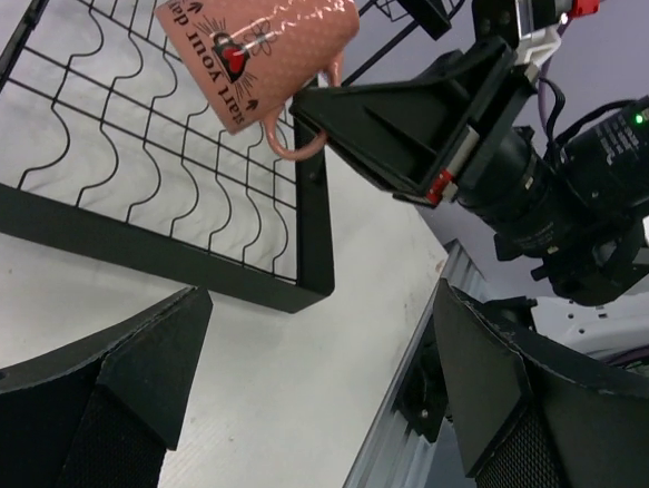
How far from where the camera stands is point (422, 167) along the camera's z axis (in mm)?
247

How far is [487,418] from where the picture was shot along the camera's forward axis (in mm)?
98

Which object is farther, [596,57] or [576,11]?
[596,57]

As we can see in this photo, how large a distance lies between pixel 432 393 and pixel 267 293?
265mm

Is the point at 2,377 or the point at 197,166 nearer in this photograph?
the point at 2,377

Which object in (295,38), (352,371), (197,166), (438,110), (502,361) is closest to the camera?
(502,361)

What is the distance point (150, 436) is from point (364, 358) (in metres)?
0.40

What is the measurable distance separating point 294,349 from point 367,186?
318mm

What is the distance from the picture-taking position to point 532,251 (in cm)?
30.2

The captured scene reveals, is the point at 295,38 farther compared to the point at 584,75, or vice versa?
the point at 584,75

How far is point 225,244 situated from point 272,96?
212 millimetres

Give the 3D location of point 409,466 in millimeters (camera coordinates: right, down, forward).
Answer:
(92, 240, 462)

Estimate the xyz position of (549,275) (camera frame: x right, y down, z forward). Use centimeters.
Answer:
(16.8, 2.4, 31.6)

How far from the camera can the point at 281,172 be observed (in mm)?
505

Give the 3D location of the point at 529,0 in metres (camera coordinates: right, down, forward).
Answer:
(0.123, -0.147, 0.255)

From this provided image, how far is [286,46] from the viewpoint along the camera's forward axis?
0.21 m

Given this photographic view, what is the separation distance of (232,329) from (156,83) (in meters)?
0.25

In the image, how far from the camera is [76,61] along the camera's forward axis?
0.38 metres

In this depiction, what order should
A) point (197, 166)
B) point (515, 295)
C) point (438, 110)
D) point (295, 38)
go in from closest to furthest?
point (295, 38) < point (438, 110) < point (197, 166) < point (515, 295)

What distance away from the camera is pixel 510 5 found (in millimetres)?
261

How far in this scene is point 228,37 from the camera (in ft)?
0.65

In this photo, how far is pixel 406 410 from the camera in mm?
489

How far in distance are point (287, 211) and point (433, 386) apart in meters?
0.27
